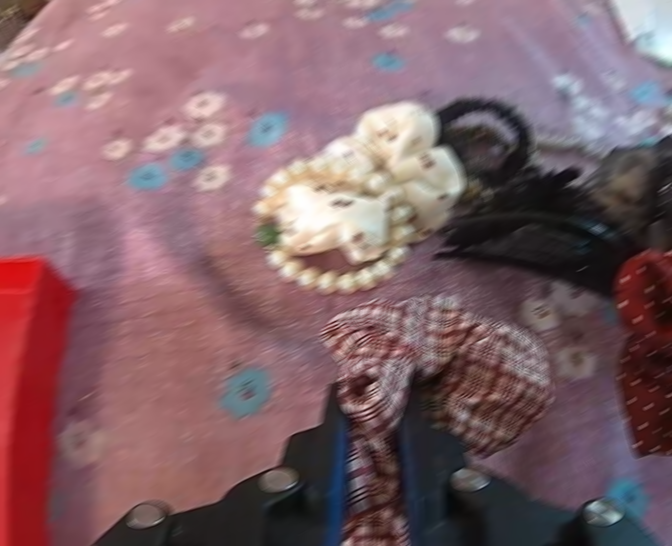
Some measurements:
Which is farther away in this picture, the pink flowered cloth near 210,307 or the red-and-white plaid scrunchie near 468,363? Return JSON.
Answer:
{"answer": "pink flowered cloth"}
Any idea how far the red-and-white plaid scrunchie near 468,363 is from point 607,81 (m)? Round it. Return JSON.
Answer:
{"answer_m": 0.30}
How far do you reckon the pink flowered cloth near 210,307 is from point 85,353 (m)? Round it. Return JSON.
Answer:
{"answer_m": 0.07}
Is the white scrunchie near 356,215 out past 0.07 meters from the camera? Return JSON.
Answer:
{"answer": true}
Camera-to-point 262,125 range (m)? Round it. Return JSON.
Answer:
{"answer_m": 0.25}
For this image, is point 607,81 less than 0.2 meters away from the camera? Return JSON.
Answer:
{"answer": false}
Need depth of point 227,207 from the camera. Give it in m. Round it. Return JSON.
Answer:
{"answer_m": 0.22}
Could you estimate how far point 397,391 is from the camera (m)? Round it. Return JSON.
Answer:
{"answer_m": 0.11}
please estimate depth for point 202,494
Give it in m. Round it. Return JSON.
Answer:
{"answer_m": 0.16}
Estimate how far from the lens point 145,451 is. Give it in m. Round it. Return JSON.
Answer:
{"answer_m": 0.16}
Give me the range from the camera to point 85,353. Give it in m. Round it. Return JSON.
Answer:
{"answer_m": 0.19}
